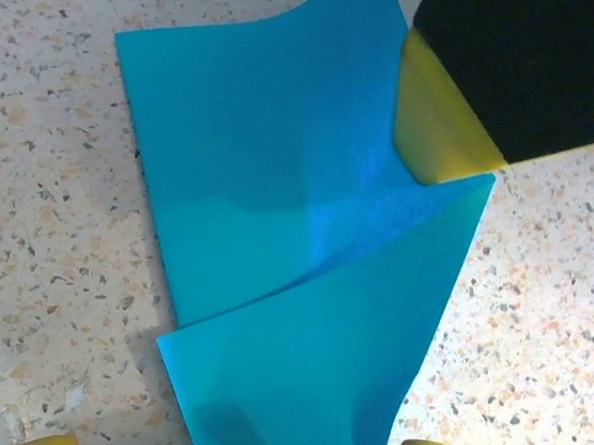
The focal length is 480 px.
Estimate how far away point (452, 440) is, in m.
0.138
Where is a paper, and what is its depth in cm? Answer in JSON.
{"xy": [298, 228], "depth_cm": 15.1}
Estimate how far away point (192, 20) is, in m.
0.171
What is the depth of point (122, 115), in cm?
15.5
